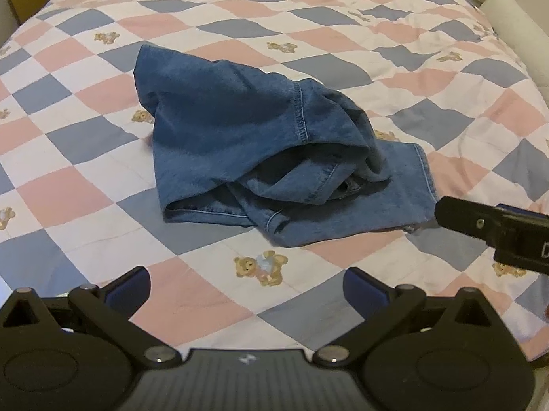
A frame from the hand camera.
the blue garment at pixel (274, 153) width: 228 mm.
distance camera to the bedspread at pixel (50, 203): 434 mm.
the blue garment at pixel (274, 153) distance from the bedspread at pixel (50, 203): 400 mm.
